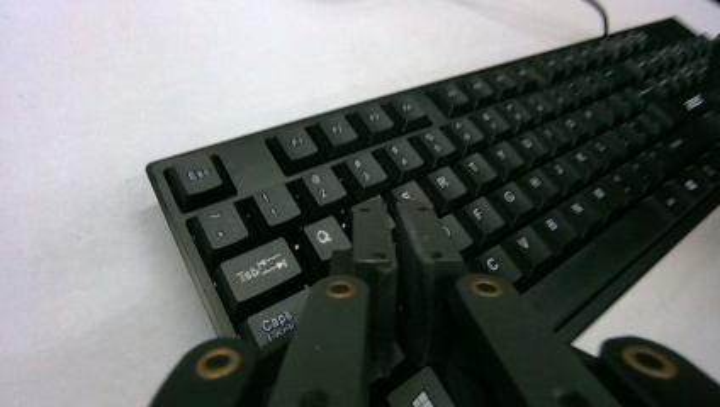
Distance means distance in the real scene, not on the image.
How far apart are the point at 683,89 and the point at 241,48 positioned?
0.29 m

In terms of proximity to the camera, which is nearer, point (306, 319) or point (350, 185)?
point (306, 319)

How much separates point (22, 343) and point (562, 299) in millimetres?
175

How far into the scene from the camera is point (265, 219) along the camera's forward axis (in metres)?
0.12

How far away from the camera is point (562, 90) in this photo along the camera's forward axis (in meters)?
0.20

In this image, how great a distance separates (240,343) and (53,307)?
9.4 cm

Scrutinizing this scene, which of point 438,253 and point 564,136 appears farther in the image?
point 564,136

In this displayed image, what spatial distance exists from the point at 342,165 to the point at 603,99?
0.17m

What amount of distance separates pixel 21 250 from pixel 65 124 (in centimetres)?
5.7

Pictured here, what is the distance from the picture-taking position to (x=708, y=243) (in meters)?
0.20

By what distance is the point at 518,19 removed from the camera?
0.29 m

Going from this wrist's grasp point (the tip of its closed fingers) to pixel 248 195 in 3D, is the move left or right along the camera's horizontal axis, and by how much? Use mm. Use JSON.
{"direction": "left", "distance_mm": 49}

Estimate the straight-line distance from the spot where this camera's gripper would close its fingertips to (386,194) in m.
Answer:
0.03

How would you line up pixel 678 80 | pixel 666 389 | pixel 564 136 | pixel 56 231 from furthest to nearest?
pixel 678 80 > pixel 564 136 > pixel 56 231 > pixel 666 389

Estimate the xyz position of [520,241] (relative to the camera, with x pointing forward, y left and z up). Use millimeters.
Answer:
(141, -62, -15)

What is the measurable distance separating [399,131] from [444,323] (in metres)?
0.10

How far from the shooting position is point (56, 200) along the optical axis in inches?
5.15

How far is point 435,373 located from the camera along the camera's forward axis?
100mm

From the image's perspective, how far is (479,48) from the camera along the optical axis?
25.4cm

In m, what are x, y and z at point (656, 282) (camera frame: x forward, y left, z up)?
(0.173, -0.141, -0.038)

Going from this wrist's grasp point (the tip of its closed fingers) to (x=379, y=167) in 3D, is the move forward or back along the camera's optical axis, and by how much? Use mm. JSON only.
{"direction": "forward", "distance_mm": 32}

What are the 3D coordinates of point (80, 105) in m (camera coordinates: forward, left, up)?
(0.156, 0.119, 0.042)

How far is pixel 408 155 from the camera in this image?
150 mm

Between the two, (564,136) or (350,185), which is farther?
(564,136)

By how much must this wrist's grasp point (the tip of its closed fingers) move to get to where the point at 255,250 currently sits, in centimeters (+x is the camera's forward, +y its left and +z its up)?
(0.5, 4.4, -0.8)

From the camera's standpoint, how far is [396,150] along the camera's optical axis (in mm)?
151

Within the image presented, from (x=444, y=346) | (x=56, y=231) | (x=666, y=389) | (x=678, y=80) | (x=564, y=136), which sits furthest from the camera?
(x=678, y=80)
